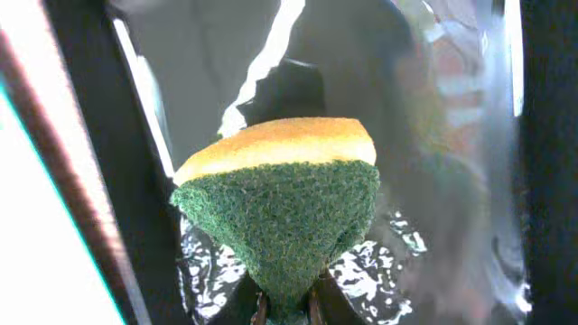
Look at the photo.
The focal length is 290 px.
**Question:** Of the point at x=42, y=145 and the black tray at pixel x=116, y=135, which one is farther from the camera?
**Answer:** The point at x=42, y=145.

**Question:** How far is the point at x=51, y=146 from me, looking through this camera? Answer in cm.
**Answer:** 14.6 cm.

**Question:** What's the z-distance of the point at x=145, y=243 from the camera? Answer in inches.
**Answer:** 5.2 in.

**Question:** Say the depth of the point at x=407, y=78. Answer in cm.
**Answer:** 13.7 cm.

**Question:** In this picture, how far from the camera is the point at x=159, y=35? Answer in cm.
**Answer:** 13.2 cm.

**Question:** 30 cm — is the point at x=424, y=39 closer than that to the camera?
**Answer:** Yes.

